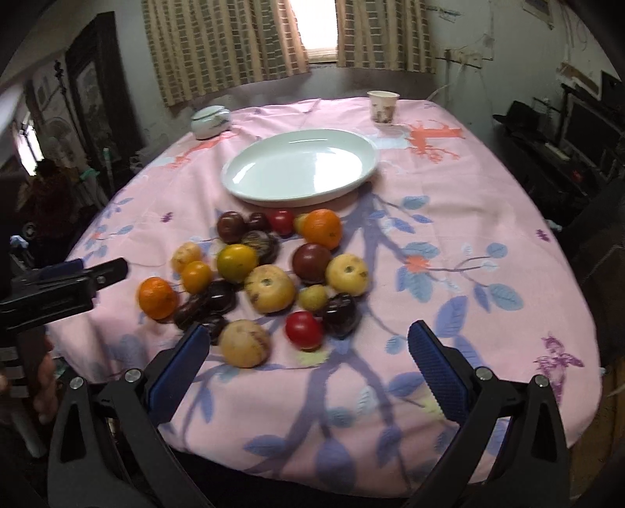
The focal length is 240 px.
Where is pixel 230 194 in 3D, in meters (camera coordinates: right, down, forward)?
(-0.129, -0.099, 0.369)

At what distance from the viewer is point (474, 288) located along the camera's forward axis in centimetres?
19.6

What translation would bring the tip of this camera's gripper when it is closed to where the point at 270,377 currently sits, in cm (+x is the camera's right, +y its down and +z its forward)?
(-3.0, 5.6, 3.4)

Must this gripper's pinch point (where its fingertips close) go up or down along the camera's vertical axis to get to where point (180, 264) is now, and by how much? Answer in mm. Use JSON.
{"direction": "up", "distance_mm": 26}

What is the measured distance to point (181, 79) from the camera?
95.5 cm

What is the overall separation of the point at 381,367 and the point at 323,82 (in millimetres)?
1311

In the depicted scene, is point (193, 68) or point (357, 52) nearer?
point (357, 52)

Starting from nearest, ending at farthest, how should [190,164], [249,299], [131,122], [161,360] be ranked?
1. [161,360]
2. [249,299]
3. [190,164]
4. [131,122]

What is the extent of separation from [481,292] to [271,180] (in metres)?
0.337

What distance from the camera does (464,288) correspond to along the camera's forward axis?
0.651 feet

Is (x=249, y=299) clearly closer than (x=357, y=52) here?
Yes

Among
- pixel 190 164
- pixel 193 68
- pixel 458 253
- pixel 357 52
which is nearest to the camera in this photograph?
pixel 458 253

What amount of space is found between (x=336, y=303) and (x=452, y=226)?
0.607ft

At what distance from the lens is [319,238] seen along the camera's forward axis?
243 mm

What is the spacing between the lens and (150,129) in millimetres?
1306

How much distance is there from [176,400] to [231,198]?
0.332 meters

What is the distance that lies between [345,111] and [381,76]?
65.1 centimetres

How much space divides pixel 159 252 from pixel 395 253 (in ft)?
1.047

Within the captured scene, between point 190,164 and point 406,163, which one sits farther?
point 190,164

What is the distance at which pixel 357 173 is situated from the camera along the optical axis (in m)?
0.349

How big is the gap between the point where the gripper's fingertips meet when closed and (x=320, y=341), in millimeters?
62

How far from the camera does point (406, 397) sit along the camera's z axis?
137mm

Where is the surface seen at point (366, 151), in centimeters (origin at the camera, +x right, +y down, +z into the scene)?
(9.6, -17.5, 36.9)

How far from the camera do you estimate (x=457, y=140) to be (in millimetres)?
403

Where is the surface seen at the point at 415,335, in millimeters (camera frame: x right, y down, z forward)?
(50, 38, 101)

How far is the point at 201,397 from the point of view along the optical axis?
0.153 metres

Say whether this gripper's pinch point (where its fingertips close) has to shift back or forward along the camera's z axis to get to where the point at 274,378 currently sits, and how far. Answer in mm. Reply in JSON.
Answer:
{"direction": "forward", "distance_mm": 33}
